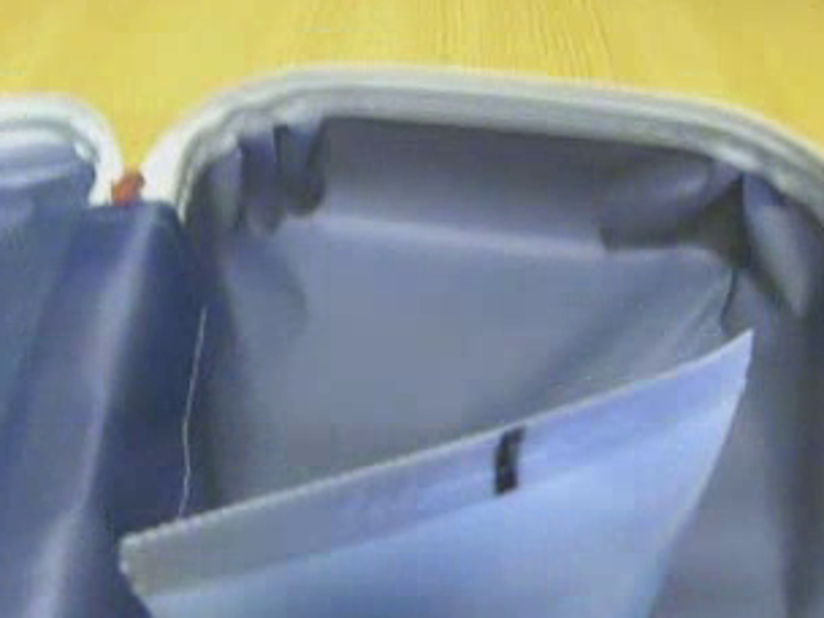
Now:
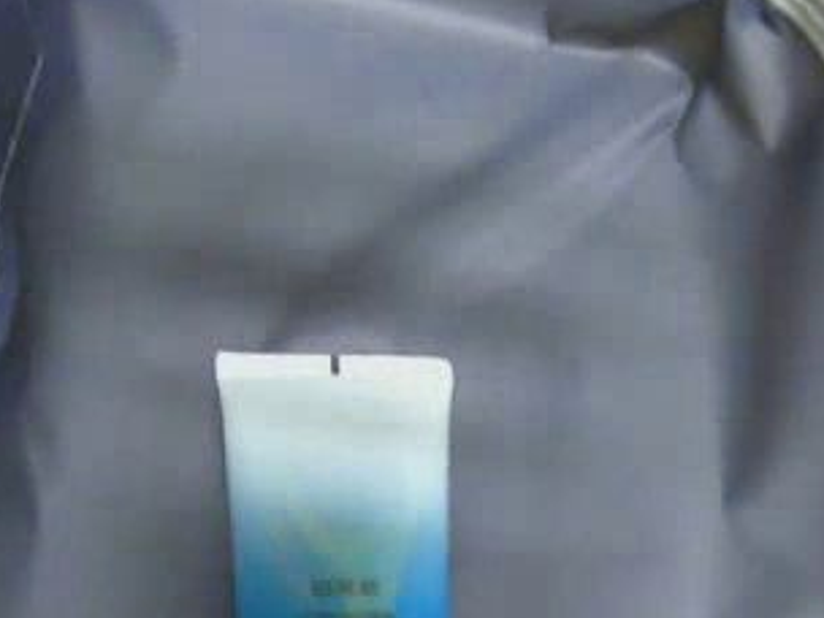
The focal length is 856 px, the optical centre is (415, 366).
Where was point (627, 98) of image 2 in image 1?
[678, 290]
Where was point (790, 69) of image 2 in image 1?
[804, 242]
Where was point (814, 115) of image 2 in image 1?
out of view
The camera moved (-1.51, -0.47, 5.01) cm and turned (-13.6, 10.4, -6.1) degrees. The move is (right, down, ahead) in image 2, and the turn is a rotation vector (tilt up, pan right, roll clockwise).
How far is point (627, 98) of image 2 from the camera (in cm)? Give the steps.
Match in image 1: (678, 290)
Lens distortion: too large to triangulate
Depth ≈ 22.1 cm
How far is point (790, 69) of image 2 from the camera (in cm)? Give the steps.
Match in image 1: (804, 242)
Lens distortion: too large to triangulate
Depth ≈ 19.4 cm
